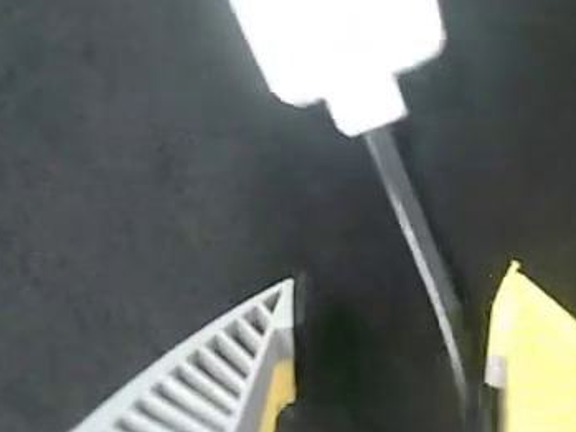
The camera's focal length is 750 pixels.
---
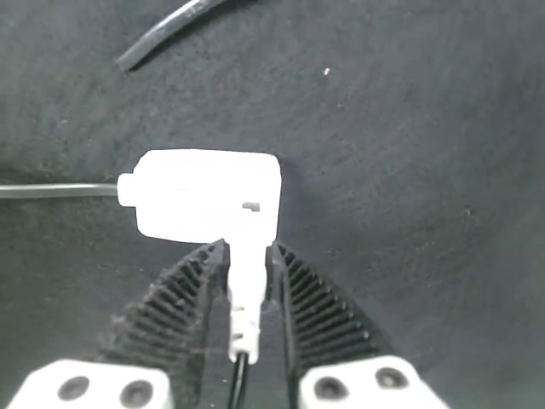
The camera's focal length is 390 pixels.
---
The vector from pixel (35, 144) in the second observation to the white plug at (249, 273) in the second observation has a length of 8 centimeters.
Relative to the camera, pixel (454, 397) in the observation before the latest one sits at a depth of 14 centimeters.
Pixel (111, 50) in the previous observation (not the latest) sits 13 centimeters from the camera.
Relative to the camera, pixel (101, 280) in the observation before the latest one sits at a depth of 14 centimeters.
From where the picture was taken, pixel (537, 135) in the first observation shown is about 14 centimeters away.
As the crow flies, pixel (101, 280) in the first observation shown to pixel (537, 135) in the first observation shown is 8 centimeters.
